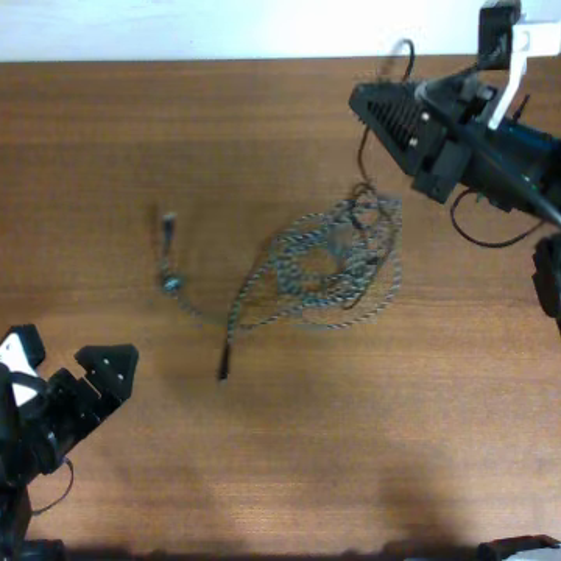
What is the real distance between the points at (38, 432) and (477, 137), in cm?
44.5
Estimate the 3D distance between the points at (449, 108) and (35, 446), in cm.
44.8
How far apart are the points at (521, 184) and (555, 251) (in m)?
0.056
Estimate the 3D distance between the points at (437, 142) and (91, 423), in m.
0.399
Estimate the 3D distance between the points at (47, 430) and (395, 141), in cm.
39.7
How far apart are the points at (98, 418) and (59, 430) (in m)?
0.037
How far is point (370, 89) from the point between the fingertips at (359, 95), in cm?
1.5
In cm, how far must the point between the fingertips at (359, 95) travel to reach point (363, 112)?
1.7
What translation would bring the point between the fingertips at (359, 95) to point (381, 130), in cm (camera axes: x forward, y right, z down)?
-1.1, 1.5, 2.9
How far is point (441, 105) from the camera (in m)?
0.507
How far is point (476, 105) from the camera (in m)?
0.516
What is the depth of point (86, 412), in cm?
67.1
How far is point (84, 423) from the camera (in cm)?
67.9
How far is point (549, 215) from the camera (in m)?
0.512
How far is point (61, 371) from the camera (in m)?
0.673
